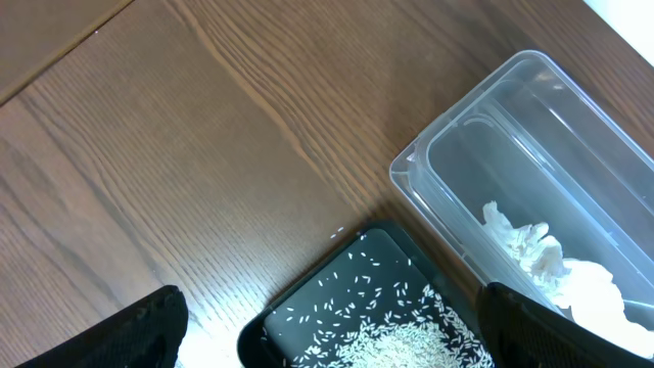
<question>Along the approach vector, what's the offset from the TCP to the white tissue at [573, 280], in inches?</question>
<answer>6.3in</answer>
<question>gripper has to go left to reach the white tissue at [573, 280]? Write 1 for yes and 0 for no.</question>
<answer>0</answer>
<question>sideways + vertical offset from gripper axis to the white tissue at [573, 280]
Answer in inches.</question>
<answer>right by 8.7in / down by 5.4in</answer>
